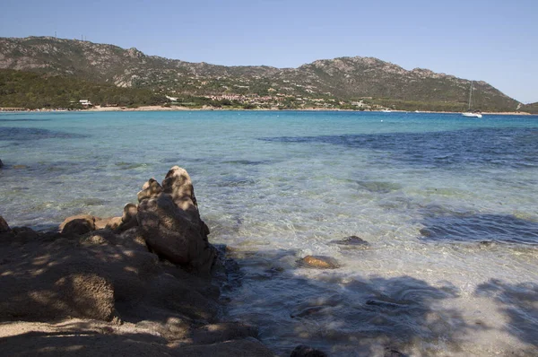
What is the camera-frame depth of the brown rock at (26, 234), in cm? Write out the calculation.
Edges: (14, 236), (38, 234)
Physical span parallel to the image plane ≈ 35.4 cm
Span in pixels = √((38 − 14)² + (236 − 234)²) = 24 px
Focal length ≈ 390 px
Depth = focal length × physical span / span in pixels = 390 × 35.4 / 24 = 575.2 cm
